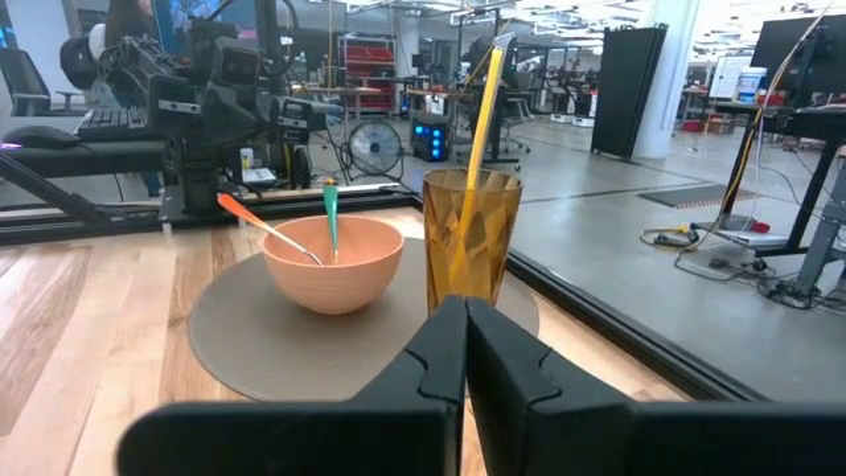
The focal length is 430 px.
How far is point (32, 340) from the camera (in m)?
0.38
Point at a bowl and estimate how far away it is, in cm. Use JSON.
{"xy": [336, 288], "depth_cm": 41.1}
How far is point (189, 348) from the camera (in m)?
0.39
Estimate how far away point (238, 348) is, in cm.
38.6
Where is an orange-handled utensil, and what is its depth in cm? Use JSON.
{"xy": [230, 202], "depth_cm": 42.8}
